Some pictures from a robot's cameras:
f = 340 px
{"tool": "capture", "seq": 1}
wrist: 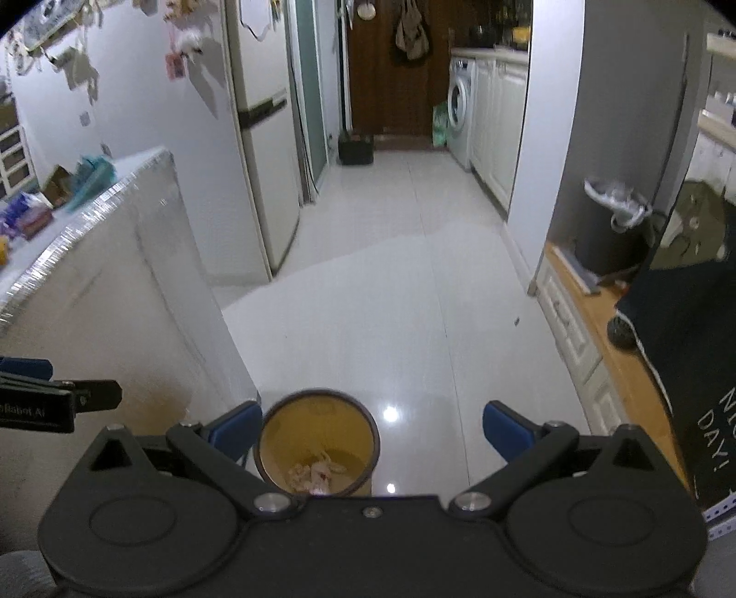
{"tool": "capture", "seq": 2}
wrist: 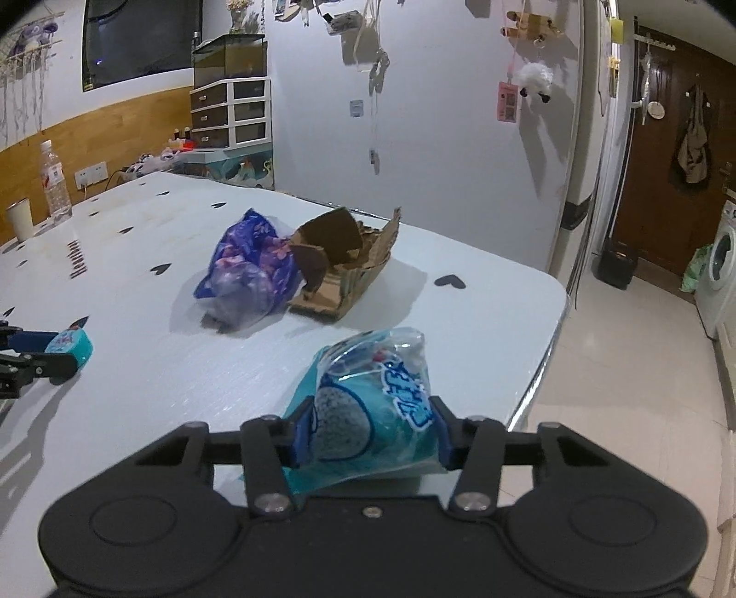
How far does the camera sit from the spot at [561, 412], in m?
1.06m.

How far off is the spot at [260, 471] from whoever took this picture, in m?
0.07m.

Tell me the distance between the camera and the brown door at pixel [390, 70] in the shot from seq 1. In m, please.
2.32m.

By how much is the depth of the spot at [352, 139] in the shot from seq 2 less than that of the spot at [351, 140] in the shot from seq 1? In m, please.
1.18m.

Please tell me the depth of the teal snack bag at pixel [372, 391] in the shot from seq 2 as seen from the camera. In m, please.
0.12m.

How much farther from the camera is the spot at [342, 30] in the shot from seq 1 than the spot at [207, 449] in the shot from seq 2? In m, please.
1.89m.

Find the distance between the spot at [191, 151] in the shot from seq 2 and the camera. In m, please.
1.16m.

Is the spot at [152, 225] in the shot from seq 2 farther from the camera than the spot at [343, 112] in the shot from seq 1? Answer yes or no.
No.

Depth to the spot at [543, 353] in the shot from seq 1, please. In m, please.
1.06m.

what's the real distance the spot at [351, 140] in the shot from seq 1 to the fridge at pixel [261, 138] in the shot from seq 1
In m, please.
1.30m.

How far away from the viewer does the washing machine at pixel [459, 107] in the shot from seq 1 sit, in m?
1.99m.

